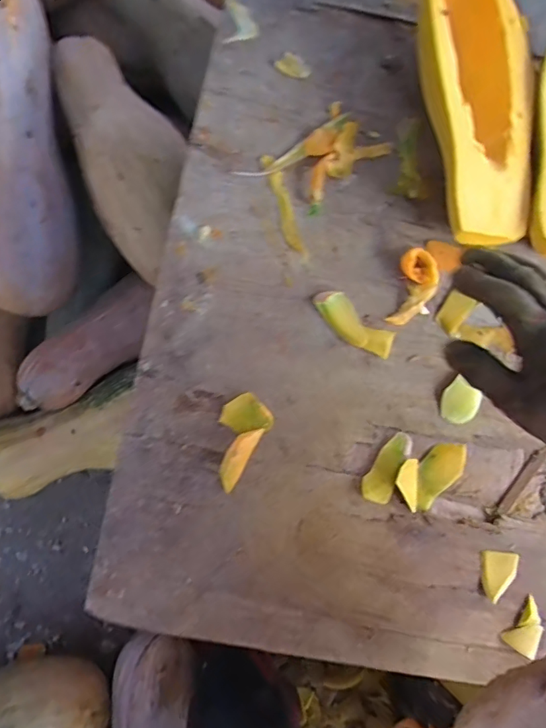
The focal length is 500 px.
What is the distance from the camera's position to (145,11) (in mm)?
621

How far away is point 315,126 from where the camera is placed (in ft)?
1.521

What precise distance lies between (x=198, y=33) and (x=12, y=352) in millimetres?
478

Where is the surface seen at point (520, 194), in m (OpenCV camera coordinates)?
(0.220, -0.151, 0.440)

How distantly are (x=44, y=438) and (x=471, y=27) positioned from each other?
656 millimetres

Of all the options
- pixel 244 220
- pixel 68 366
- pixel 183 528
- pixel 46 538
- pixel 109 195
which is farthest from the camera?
pixel 46 538

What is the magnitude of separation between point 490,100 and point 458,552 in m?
0.397

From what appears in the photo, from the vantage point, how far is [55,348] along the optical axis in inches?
24.60

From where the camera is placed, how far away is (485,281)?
32.9cm

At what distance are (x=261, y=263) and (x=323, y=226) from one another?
0.071 meters

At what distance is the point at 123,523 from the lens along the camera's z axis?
1.313ft

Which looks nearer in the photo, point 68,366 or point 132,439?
point 132,439

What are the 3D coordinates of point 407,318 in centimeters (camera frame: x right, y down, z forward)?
(12.1, -4.1, 44.7)

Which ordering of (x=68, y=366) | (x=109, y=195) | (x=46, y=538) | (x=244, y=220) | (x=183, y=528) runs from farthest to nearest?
(x=46, y=538) > (x=68, y=366) > (x=109, y=195) > (x=244, y=220) > (x=183, y=528)

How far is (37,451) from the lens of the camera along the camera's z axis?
2.102ft

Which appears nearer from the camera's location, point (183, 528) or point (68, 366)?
point (183, 528)

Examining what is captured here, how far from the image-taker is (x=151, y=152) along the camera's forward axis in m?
0.524

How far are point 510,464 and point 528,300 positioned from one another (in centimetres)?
18.5

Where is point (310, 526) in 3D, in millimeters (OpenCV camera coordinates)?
(30, 132, 412)

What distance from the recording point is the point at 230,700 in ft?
1.660

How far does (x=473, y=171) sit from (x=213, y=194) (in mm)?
228

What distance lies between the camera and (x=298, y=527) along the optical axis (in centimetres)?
41.0

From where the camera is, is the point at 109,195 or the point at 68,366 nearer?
the point at 109,195
